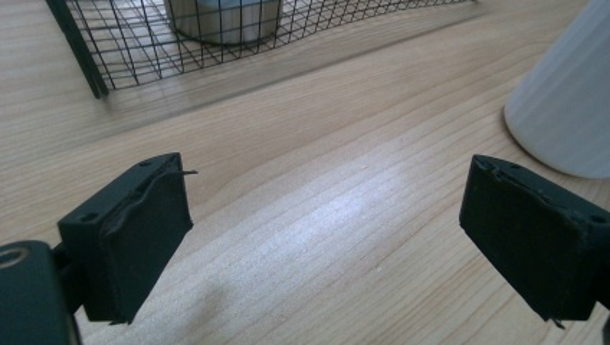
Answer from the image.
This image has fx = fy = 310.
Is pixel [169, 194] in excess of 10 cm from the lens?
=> no
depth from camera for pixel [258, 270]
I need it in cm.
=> 14.0 cm
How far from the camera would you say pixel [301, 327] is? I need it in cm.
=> 13.0 cm
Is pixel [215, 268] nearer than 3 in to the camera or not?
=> no
